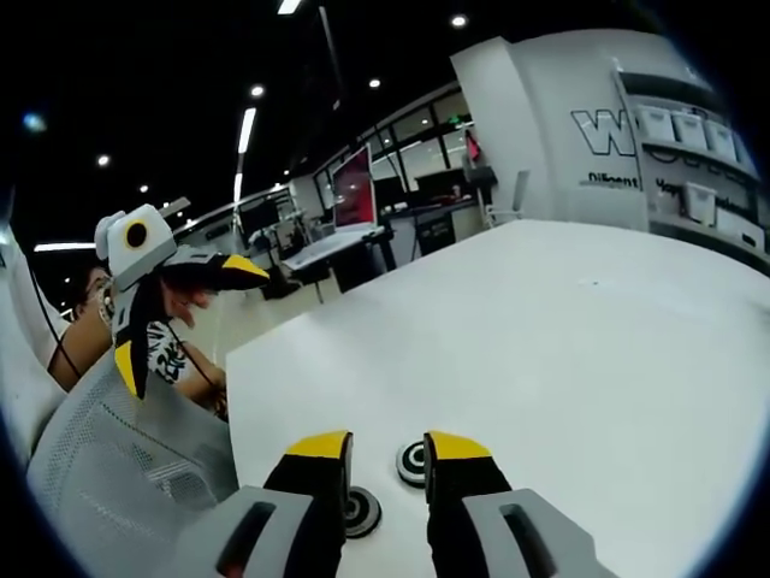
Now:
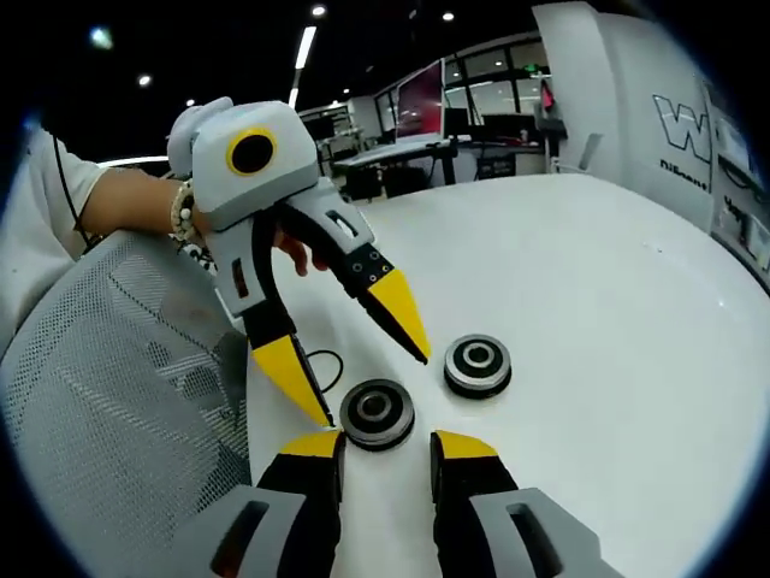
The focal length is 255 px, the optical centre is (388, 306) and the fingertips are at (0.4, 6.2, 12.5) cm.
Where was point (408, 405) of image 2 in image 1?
[373, 502]
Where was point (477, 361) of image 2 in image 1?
[421, 461]
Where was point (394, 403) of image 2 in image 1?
[362, 504]
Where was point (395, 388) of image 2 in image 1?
[361, 492]
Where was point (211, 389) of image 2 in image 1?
[199, 493]
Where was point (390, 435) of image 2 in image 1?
[363, 526]
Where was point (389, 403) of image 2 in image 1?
[358, 505]
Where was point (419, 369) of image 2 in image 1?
[379, 473]
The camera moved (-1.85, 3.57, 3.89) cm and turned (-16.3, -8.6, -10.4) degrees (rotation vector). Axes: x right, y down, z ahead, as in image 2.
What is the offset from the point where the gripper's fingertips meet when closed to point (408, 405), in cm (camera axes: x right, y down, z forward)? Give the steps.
Same point in image 1: (373, 502)
Lens distortion: too large to triangulate
Depth ~ 13.2 cm
Right of the camera ~ 1.1 cm
Down from the camera ~ 5.4 cm
Offset = (right, down, depth) - fingertips = (1.1, 5.4, 13.2) - (0.4, 6.2, 12.5) = (0.7, -0.8, 0.7) cm
If I closed now, would that point be between the fingertips? maybe
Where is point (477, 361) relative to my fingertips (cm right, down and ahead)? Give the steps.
Same point in image 1: (421, 461)
Lens distortion: too large to triangulate
Depth ~ 14.4 cm
Right of the camera ~ 5.3 cm
Down from the camera ~ 3.3 cm
Offset = (right, down, depth) - fingertips = (5.3, 3.3, 14.4) - (0.4, 6.2, 12.5) = (4.9, -2.9, 1.9) cm
If I closed now, would that point be between the fingertips? no
